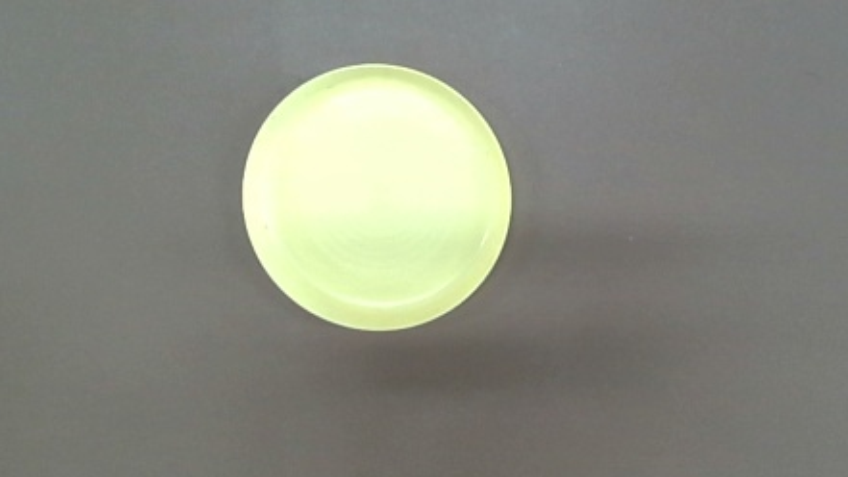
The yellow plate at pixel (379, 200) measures 18.6 cm across.
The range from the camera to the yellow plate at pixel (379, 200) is 52.9 cm.
